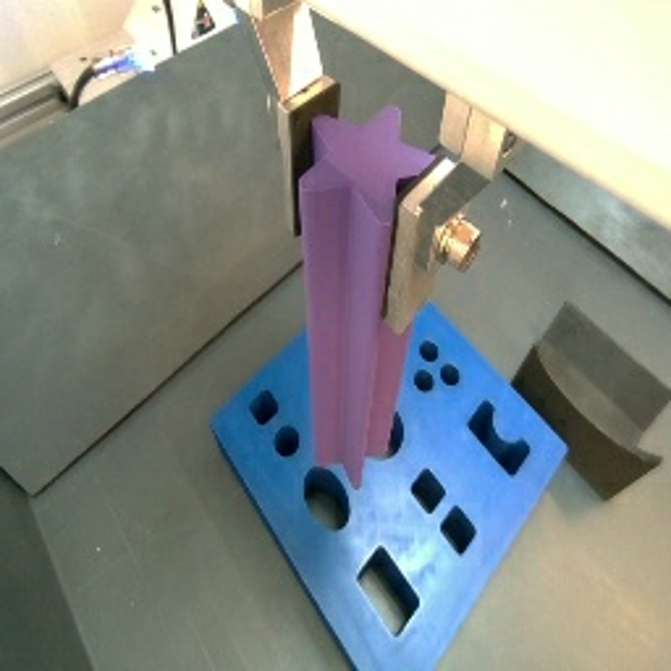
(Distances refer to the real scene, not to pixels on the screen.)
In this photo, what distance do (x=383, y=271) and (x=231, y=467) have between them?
11.59 inches

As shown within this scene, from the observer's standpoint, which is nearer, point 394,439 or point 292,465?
point 292,465

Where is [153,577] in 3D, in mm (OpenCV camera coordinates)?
(-152, 157, 356)

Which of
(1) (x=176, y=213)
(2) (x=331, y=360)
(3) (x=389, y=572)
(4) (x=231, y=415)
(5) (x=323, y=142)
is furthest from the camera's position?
(1) (x=176, y=213)

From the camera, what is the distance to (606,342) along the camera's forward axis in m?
0.44

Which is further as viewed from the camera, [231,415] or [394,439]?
[394,439]

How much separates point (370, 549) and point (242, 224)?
11.48 inches

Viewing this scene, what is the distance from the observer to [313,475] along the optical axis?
36.1cm

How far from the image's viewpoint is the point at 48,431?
1.238 ft

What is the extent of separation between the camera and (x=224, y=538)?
1.216ft

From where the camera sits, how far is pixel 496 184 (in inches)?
22.87

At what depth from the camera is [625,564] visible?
36.7 cm

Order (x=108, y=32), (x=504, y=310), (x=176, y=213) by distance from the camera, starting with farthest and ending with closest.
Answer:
(x=108, y=32) → (x=504, y=310) → (x=176, y=213)

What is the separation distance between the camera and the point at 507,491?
344 mm

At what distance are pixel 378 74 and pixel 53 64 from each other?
1.801ft

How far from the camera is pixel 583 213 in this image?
1.814 ft

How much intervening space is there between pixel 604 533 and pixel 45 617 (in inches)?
18.96

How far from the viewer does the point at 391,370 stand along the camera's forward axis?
0.617 feet

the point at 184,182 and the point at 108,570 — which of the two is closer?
the point at 108,570

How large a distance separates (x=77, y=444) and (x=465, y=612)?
1.193 ft

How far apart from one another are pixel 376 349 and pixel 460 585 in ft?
0.72

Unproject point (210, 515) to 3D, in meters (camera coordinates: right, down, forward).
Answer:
(-0.108, 0.123, 0.380)

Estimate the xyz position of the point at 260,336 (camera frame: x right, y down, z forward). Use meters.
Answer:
(-0.075, -0.001, 0.464)
